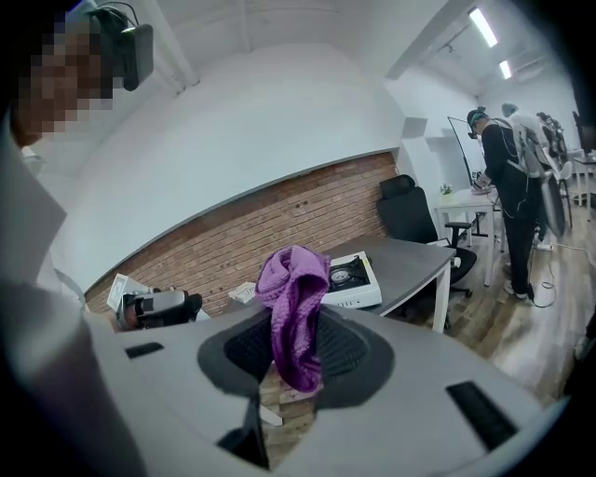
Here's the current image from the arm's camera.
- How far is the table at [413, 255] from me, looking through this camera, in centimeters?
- 55.7 cm
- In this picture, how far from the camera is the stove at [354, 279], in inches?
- 18.7 in
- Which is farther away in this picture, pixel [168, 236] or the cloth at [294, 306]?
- pixel [168, 236]
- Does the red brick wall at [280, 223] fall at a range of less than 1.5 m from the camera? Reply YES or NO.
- YES
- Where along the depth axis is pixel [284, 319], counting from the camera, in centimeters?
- 8.2 cm
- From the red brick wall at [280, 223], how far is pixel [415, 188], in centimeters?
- 127.9 cm
